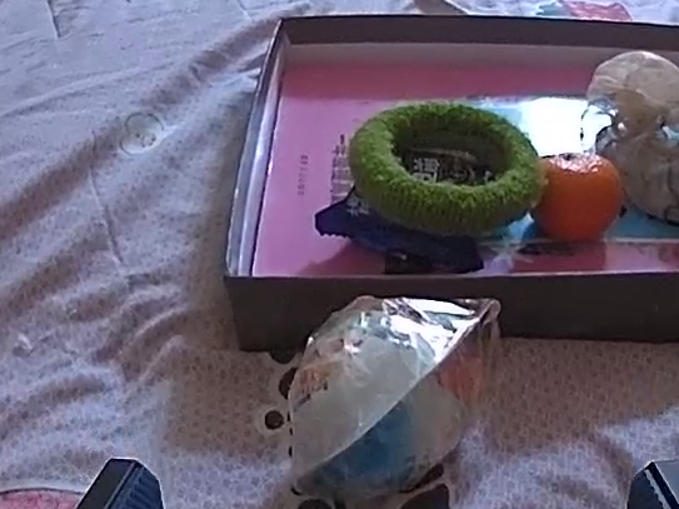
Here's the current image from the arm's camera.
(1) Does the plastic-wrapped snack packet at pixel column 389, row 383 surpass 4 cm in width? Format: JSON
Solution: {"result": true}
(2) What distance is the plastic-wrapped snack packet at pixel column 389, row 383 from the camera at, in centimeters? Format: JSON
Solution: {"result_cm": 19.8}
